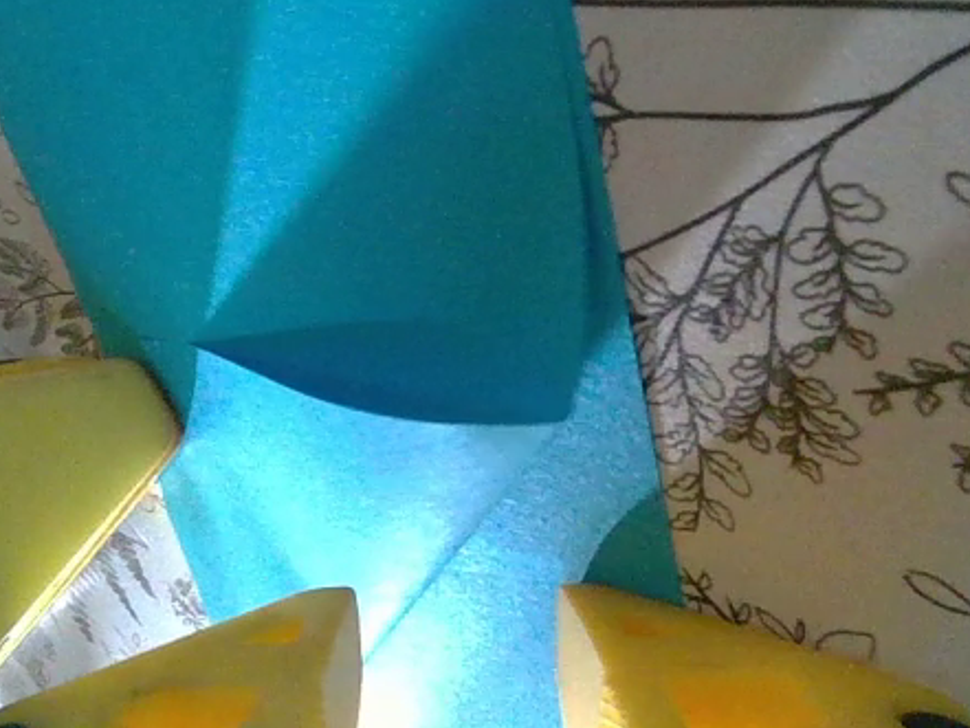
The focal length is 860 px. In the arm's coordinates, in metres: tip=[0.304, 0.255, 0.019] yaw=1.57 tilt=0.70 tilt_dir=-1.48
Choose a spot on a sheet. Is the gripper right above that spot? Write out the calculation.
Sheet: pixel (289, 36)
Where the gripper would land: (502, 584)
Gap right in the image ~ -0.025 m
Gap up in the image ~ 0.058 m
Image right, in the arm's axes = (cos(yaw), sin(yaw)) = (cos(1.57), sin(1.57)) = (0.001, 1.000)
Image up, in the arm's axes = (-sin(yaw), cos(yaw)) = (-1.000, 0.001)
Move = gap right * image right + gap up * image up = -0.025 * (0.001, 1.000) + 0.058 * (-1.000, 0.001) = (-0.058, -0.025) m
Target = tip + move = (0.304, 0.255) + (-0.058, -0.025) = (0.246, 0.230) m
Distance to move = sqrt((-0.058)**2 + (-0.025)**2) = 0.063 m
Lined up (within 0.02 m)? 0.063 >= 0.02, so no
